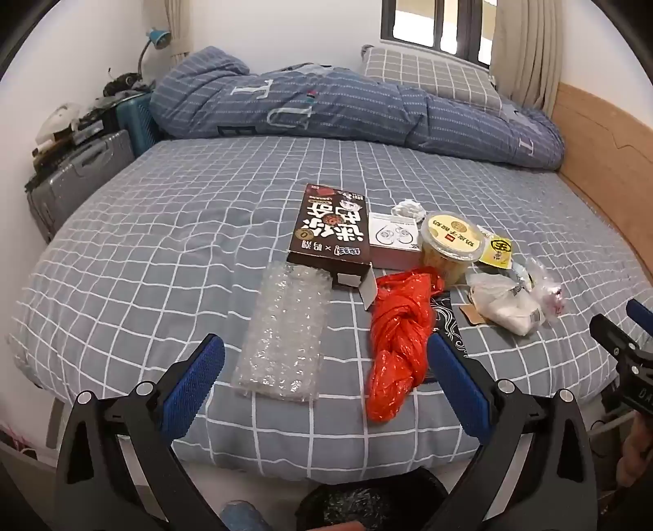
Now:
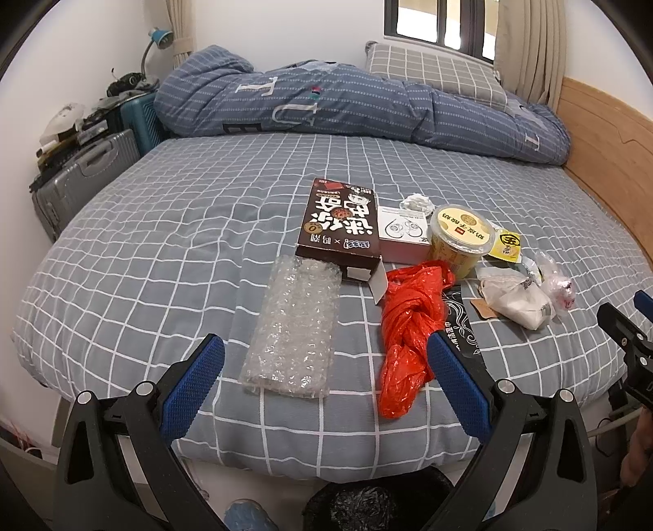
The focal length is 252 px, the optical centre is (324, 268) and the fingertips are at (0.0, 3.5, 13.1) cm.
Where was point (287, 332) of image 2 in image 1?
[278, 338]
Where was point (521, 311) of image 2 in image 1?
[510, 317]
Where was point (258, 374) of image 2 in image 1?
[249, 378]
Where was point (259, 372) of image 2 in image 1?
[251, 376]
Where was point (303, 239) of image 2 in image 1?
[295, 245]
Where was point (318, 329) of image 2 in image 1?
[308, 335]
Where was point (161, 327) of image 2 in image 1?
[155, 330]
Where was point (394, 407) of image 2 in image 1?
[382, 410]
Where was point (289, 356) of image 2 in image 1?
[280, 361]
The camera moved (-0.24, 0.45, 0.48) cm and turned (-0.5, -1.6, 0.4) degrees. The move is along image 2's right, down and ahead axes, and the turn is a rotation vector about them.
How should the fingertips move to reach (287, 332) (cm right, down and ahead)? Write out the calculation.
Same point in image 1: (278, 338)
Lens distortion: small
With the camera's turn undone = (278, 338) rotated by (0.5, 1.6, -0.4) degrees = (286, 336)
Shift in y = 336 - 332 = 4 px, too small to triangulate
Depth by eye ≈ 20.9 cm
Right of the camera ≈ -3.1 cm
Down from the camera ≈ 5.5 cm
Offset = (right, down, depth) - fingertips = (-3.1, 5.5, 20.9) - (0.0, 3.5, 13.1) = (-3.1, 2.0, 7.8) cm
Would closing now pinch that exact spot? no
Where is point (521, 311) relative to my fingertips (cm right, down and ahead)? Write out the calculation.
Same point in image 1: (510, 317)
Lens distortion: too large to triangulate
Depth by eye ≈ 21.4 cm
Right of the camera ≈ 22.0 cm
Down from the camera ≈ 4.8 cm
Offset = (right, down, depth) - fingertips = (22.0, 4.8, 21.4) - (0.0, 3.5, 13.1) = (22.0, 1.3, 8.3) cm
Would closing now pinch that exact spot? no
